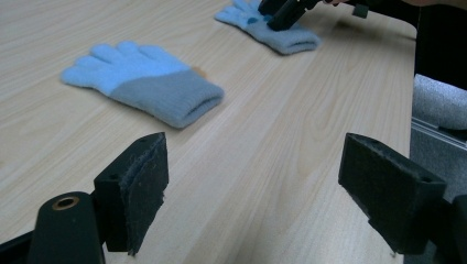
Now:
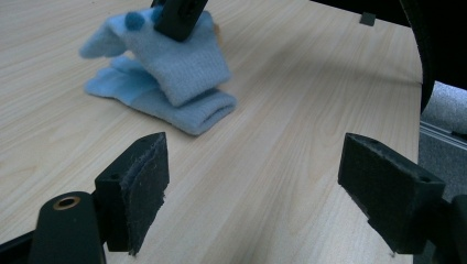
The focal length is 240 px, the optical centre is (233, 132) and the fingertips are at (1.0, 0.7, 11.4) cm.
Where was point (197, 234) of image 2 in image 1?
[179, 234]
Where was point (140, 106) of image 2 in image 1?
[121, 97]
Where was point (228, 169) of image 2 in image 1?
[214, 165]
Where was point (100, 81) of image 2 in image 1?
[78, 70]
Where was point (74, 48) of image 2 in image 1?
[51, 35]
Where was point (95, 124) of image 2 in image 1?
[71, 116]
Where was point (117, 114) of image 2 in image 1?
[95, 106]
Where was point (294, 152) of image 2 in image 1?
[283, 146]
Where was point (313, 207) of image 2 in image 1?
[302, 204]
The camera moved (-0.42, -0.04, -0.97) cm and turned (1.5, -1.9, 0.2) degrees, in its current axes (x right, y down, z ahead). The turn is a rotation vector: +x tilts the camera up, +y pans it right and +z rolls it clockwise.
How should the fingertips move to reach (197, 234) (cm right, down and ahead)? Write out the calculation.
In image 1: (179, 234)
Lens distortion: small
With the camera's turn undone = (179, 234) rotated by (-1.5, 1.9, -0.2) degrees = (187, 241)
Shift in x = 187 - 197 = -10 px
Pixels from centre = 187 - 233 = -46 px
Depth = (focal length * move right - pixels from centre * move ahead) / shift = (240 * (-0.42) - (-46) * (-0.97)) / (-10) = (-100.8 - 44.62) / (-10) = -145.42 / (-10) = 14.5 cm
Right of the camera = (x - centre x) * depth / focal length = (197 - 233) * 14.5 / 240 = -2.2 cm
Down from the camera = (y - centre y) * depth / focal length = (234 - 132) * 14.5 / 240 = 6.2 cm
Offset = (right, down, depth) - fingertips = (-2.2, 6.2, 14.5) - (1.0, 0.7, 11.4) = (-3.2, 5.5, 3.1) cm
Between the fingers? no
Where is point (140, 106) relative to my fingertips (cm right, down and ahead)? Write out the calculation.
In image 1: (121, 97)
Lens distortion: small
With the camera's turn undone = (121, 97) rotated by (-1.5, 1.9, -0.2) degrees = (131, 104)
Shift in x = 131 - 140 = -9 px, too small to triangulate
Depth by eye: about 19.7 cm
Right of the camera = (x - centre x) * depth / focal length = (140 - 233) * 19.7 / 240 = -7.6 cm
Down from the camera = (y - centre y) * depth / focal length = (106 - 132) * 19.7 / 240 = -2.1 cm
Offset = (right, down, depth) - fingertips = (-7.6, -2.1, 19.7) - (1.0, 0.7, 11.4) = (-8.6, -2.8, 8.3) cm
Between the fingers? no
